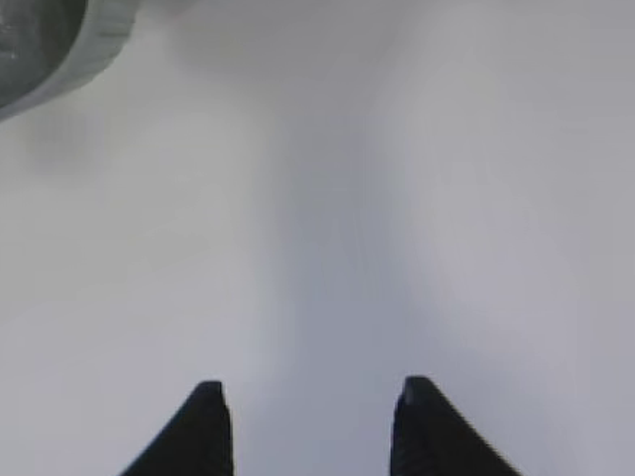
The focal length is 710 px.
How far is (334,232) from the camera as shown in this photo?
26.7 cm

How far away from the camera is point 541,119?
0.846ft

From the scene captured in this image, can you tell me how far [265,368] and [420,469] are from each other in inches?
7.24

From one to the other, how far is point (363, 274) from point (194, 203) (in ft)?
0.227

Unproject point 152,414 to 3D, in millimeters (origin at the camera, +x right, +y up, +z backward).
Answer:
(-66, -70, -282)

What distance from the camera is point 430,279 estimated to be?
0.888ft

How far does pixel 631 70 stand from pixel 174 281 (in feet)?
0.600

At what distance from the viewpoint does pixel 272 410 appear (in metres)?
0.282

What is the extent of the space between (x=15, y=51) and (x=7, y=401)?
0.472ft

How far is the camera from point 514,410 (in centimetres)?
28.2

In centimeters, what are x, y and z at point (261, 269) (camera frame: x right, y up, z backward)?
(-2.1, -1.2, -26.9)

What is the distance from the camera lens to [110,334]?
275 millimetres

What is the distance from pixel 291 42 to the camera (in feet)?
0.826

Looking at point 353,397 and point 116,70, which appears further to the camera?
point 353,397

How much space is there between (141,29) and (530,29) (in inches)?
5.36

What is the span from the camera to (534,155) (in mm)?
261

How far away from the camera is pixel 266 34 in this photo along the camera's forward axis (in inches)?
9.89

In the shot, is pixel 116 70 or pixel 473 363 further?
pixel 473 363

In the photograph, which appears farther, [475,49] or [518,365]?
[518,365]

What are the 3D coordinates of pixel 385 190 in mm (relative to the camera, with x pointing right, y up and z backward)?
(25, 18, -263)

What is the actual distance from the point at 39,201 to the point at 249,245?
0.258ft
